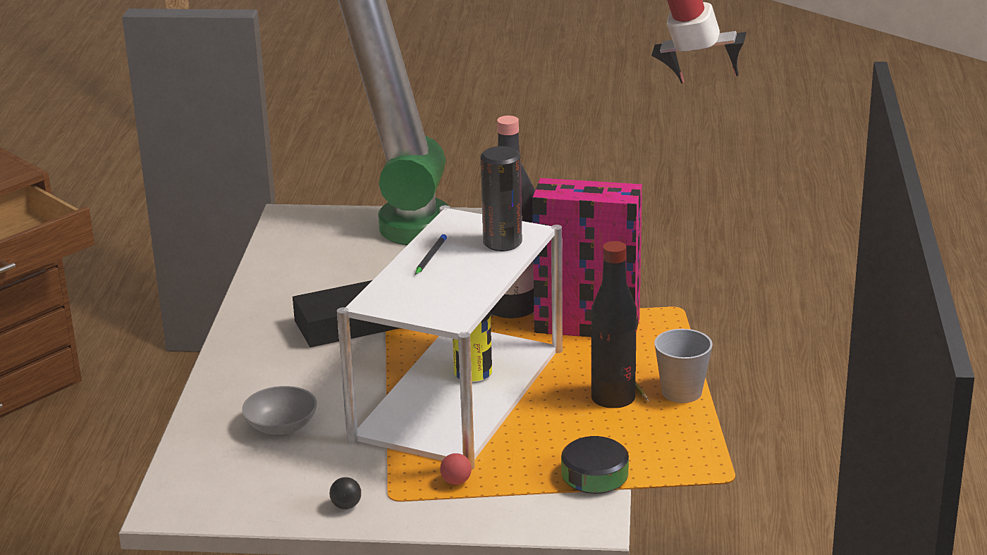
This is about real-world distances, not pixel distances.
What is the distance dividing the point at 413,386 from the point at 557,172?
2.729 metres

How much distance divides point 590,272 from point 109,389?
195.6cm

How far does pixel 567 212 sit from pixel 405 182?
0.398 meters

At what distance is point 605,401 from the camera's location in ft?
7.853

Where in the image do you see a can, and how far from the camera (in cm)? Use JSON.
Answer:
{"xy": [595, 464], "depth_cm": 222.1}

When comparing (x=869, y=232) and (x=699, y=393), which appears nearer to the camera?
(x=699, y=393)

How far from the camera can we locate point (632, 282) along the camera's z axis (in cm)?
250.3

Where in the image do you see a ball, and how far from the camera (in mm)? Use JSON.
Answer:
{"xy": [455, 468], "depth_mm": 2226}

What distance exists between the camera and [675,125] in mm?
5390

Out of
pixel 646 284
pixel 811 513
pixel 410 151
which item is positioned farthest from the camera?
pixel 646 284

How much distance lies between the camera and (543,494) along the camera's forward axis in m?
2.230

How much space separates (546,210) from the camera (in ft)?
8.119

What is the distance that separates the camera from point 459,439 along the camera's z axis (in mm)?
2324

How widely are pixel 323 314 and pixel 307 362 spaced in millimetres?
76

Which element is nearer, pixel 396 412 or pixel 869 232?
pixel 396 412

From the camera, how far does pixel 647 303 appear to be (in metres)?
4.439

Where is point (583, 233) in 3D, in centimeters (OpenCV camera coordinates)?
(12.5, -6.1, 248.1)

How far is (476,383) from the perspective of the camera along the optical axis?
2442mm

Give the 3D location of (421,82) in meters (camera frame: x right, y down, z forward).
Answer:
(-0.233, -0.628, 5.729)
